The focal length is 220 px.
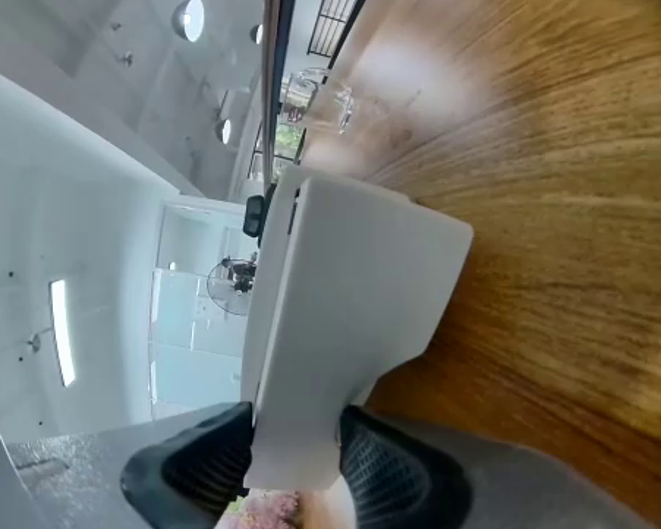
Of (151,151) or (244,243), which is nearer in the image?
(151,151)

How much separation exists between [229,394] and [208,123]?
5376 mm

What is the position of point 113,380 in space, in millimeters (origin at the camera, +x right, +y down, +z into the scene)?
(-3316, 1711, 2116)

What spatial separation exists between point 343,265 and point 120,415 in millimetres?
4733

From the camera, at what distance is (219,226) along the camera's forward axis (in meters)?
2.96

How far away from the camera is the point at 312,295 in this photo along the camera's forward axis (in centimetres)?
7.6

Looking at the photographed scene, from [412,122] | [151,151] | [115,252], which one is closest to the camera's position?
[412,122]

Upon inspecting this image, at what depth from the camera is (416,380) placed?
109 mm

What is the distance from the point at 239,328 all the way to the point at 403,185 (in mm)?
3056

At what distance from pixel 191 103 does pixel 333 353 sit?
544.5cm

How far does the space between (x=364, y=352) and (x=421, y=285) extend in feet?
0.12

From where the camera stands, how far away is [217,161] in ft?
14.81

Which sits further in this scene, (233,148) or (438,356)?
(233,148)

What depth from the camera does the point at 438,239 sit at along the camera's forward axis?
0.08 m

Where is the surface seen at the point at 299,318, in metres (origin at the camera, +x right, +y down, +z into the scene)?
(-0.011, 0.019, 0.077)

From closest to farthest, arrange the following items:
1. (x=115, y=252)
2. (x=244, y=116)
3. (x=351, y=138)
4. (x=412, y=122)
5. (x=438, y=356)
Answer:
(x=438, y=356), (x=412, y=122), (x=351, y=138), (x=115, y=252), (x=244, y=116)

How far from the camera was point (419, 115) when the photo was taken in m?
0.15

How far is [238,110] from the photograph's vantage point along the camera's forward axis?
172.54 inches

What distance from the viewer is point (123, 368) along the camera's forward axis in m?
2.21

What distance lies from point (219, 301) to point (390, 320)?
3064 millimetres

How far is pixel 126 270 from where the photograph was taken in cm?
223.2

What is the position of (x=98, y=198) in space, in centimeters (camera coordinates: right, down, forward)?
(-286.2, -98.6, 189.6)
